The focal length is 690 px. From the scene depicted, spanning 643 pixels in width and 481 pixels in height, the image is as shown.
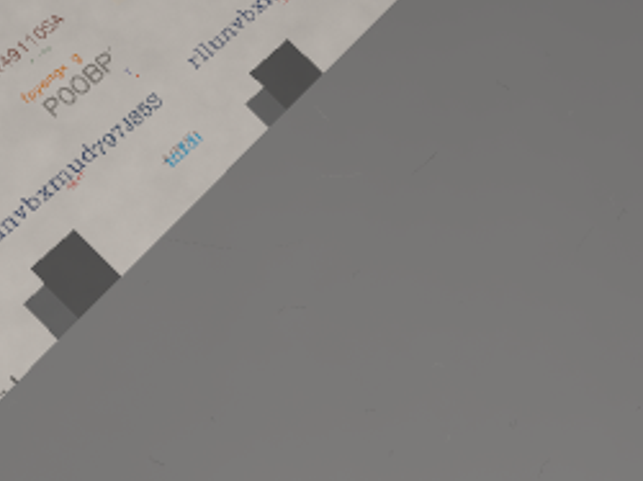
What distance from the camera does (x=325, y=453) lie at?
0.801 feet

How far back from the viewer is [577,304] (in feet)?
0.926

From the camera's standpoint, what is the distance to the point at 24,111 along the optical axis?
885 mm

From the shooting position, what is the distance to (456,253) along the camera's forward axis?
0.909ft

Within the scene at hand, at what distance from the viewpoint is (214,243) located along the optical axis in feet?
0.843

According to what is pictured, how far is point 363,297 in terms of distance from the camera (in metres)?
0.264

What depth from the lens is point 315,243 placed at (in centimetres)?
26.6

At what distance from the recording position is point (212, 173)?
918 mm

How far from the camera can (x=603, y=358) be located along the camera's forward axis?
27.8cm
